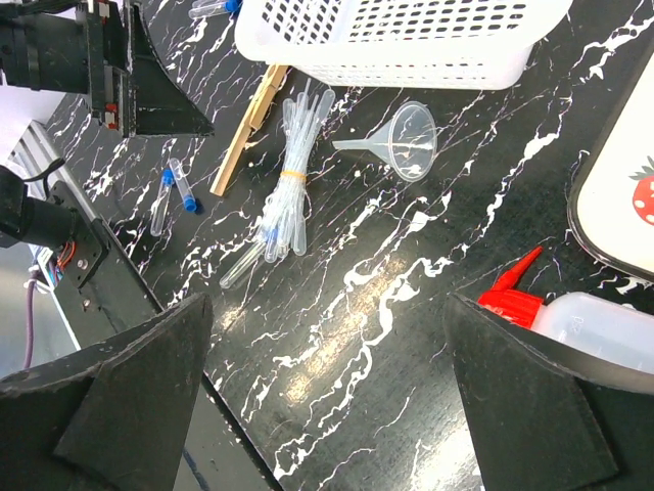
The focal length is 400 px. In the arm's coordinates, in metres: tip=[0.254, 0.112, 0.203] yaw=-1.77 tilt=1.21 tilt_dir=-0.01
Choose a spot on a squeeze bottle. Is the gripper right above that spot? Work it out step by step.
Squeeze bottle: pixel (600, 327)
Spot straight below the gripper: (437, 338)
Error right in the image ≈ 0.105 m
Error up in the image ≈ -0.002 m
Image right, in the arm's axes = (cos(yaw), sin(yaw)) = (cos(-1.77), sin(-1.77)) = (-0.198, -0.980)
Image up, in the arm's axes = (-sin(yaw), cos(yaw)) = (0.980, -0.198)
Move = error right * image right + error up * image up = 0.105 * (-0.198, -0.980) + (-0.002) * (0.980, -0.198) = (-0.023, -0.103) m
New position = tip + move = (0.254, 0.112) + (-0.023, -0.103) = (0.231, 0.009) m
Distance to move = sqrt((-0.023)^2 + (-0.103)^2) = 0.106 m
Lined up (within 0.02 m)? 0.106 >= 0.02, so no
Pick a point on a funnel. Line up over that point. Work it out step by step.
Funnel: pixel (405, 142)
Spot straight below the gripper: (437, 338)
Error right in the image ≈ -0.007 m
Error up in the image ≈ 0.162 m
Image right, in the arm's axes = (cos(yaw), sin(yaw)) = (cos(-1.77), sin(-1.77)) = (-0.198, -0.980)
Image up, in the arm's axes = (-sin(yaw), cos(yaw)) = (0.980, -0.198)
Move = error right * image right + error up * image up = -0.007 * (-0.198, -0.980) + 0.162 * (0.980, -0.198) = (0.160, -0.025) m
New position = tip + move = (0.254, 0.112) + (0.160, -0.025) = (0.414, 0.087) m
Distance to move = sqrt(0.160^2 + (-0.025)^2) = 0.162 m
Lined up before moving (within 0.02 m)? 0.162 >= 0.02, so no
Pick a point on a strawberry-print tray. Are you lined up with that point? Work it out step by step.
Strawberry-print tray: pixel (611, 198)
Spot straight below the gripper: (437, 338)
Error right in the image ≈ 0.130 m
Error up in the image ≈ 0.088 m
Image right, in the arm's axes = (cos(yaw), sin(yaw)) = (cos(-1.77), sin(-1.77)) = (-0.198, -0.980)
Image up, in the arm's axes = (-sin(yaw), cos(yaw)) = (0.980, -0.198)
Move = error right * image right + error up * image up = 0.130 * (-0.198, -0.980) + 0.088 * (0.980, -0.198) = (0.060, -0.145) m
New position = tip + move = (0.254, 0.112) + (0.060, -0.145) = (0.314, -0.033) m
Distance to move = sqrt(0.060^2 + (-0.145)^2) = 0.157 m
Lined up (within 0.02 m)? 0.157 >= 0.02, so no
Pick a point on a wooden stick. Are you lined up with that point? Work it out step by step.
Wooden stick: pixel (252, 120)
Spot straight below the gripper: (437, 338)
Error right in the image ≈ -0.182 m
Error up in the image ≈ 0.247 m
Image right, in the arm's axes = (cos(yaw), sin(yaw)) = (cos(-1.77), sin(-1.77)) = (-0.198, -0.980)
Image up, in the arm's axes = (-sin(yaw), cos(yaw)) = (0.980, -0.198)
Move = error right * image right + error up * image up = -0.182 * (-0.198, -0.980) + 0.247 * (0.980, -0.198) = (0.278, 0.129) m
New position = tip + move = (0.254, 0.112) + (0.278, 0.129) = (0.532, 0.241) m
Distance to move = sqrt(0.278^2 + 0.129^2) = 0.306 m
Lined up (within 0.02 m)? 0.306 >= 0.02, so no
